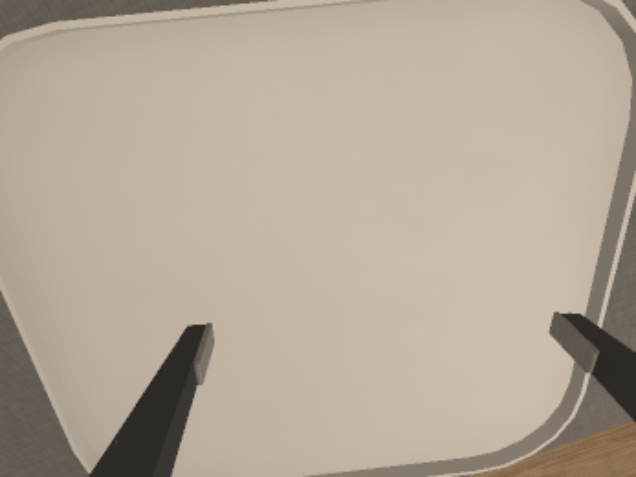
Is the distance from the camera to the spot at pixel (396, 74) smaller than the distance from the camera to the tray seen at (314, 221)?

Yes

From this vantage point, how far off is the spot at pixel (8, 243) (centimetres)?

About 17.8 centimetres from the camera.

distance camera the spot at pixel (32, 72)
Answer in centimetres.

Close to 14.7 centimetres.

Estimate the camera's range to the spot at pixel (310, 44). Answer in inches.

6.1 inches, roughly.

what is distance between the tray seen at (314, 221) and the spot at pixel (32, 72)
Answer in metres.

Looks like 0.136 metres.

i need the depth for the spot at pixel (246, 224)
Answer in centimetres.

About 18.6 centimetres.

